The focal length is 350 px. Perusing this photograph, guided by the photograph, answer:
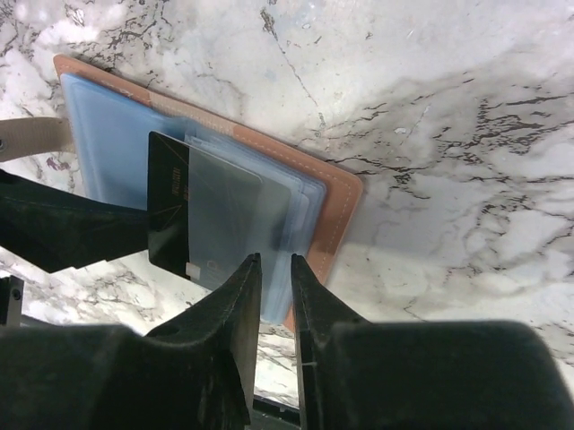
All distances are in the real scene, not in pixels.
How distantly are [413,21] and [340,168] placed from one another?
5.4 cm

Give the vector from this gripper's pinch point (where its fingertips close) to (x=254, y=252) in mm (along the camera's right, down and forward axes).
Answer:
(-11, -3, 20)

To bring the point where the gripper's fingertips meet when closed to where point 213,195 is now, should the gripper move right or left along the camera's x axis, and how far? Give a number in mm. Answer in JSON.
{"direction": "left", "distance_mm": 29}

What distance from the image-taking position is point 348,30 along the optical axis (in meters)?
0.110

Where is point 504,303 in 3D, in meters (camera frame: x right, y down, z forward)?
(0.084, 0.034, 0.136)

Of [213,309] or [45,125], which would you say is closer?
[213,309]

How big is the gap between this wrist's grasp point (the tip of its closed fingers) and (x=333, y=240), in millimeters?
27

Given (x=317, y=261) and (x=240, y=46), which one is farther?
(x=317, y=261)

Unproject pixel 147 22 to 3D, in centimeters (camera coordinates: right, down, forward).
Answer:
(-5.8, -7.9, 14.1)

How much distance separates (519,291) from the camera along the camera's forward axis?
0.131m

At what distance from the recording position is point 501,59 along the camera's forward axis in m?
0.096

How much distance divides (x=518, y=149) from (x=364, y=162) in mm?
49

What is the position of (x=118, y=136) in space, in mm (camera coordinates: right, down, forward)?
(-86, -41, 175)

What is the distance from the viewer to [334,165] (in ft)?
0.451

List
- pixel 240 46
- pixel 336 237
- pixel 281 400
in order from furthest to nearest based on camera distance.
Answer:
pixel 281 400 > pixel 336 237 > pixel 240 46

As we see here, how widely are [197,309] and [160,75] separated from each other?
0.112 m

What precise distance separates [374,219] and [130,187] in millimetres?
130

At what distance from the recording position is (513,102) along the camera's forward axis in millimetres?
100

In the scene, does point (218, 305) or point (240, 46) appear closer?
point (218, 305)

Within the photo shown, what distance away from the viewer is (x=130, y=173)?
0.604 feet

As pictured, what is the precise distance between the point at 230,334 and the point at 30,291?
18.09 inches

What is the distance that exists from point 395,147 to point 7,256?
1.445 ft

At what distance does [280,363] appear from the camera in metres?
0.239

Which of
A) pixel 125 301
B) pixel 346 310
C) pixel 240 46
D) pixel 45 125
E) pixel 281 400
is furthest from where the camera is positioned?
pixel 125 301

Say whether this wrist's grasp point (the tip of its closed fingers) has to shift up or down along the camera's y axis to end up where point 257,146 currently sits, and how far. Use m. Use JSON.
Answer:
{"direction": "up", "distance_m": 0.049}

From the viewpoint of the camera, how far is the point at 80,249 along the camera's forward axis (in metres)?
0.179

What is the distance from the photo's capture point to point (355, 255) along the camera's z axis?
0.517 ft
